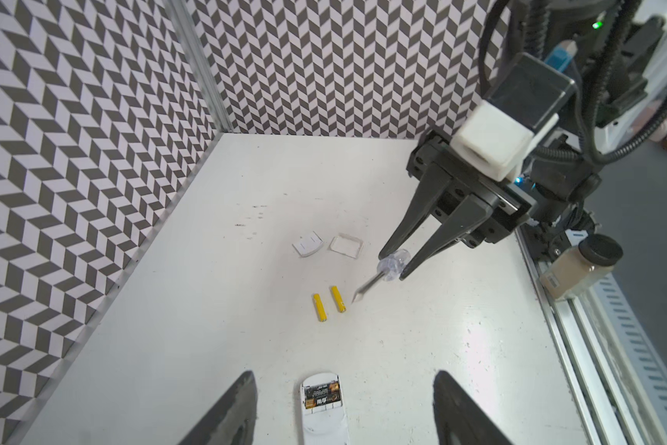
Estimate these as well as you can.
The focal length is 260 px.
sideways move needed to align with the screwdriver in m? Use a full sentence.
The lateral shift required before the jaws line up with the screwdriver is 0.042 m to the right.
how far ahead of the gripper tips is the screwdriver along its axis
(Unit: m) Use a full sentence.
The approach depth from the fingertips to the screwdriver is about 0.113 m.
